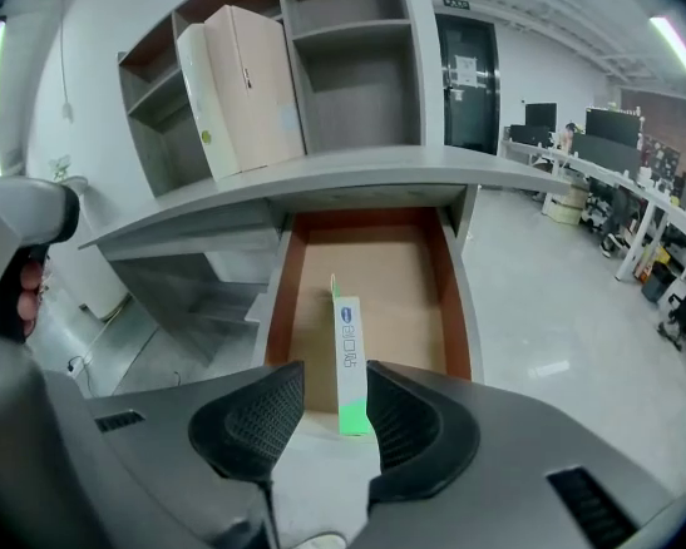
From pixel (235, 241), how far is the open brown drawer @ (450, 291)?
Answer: Looks like 25.7 cm.
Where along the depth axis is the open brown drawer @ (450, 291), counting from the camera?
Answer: Estimated at 17.5 cm.
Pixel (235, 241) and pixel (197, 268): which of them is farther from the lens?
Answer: Pixel (197, 268).
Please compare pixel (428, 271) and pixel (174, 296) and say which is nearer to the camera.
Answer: The nearer one is pixel (428, 271).
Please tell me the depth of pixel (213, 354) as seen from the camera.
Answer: The camera is 82.4 cm from pixel (213, 354).
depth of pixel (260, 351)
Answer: Roughly 16.5 cm from the viewpoint.
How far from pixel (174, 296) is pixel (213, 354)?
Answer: 37.9 cm or so.
